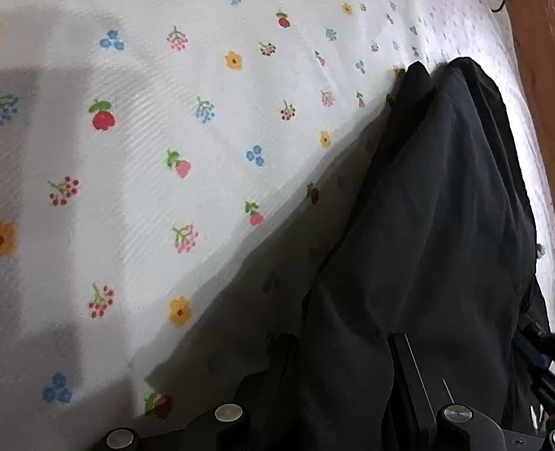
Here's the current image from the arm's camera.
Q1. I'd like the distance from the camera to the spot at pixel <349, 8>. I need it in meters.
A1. 0.159 m

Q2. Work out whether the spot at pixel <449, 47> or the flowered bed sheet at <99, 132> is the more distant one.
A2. the spot at pixel <449, 47>

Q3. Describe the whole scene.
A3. A crumpled dark cloth lies on a white surface printed with small, colorful flowers and fruit. Dark parts with round metallic fasteners show along the bottom edge, and a bit of brown is visible in the top right corner.

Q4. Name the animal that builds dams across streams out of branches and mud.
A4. The beaver

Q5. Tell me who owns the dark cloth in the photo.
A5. The photo can't tell me who owns the dark cloth.

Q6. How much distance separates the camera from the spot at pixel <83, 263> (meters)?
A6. 0.076 m

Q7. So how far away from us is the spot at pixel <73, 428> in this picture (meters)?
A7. 0.068 m

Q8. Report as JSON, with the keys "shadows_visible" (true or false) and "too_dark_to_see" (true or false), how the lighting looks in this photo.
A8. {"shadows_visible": true, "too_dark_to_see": false}

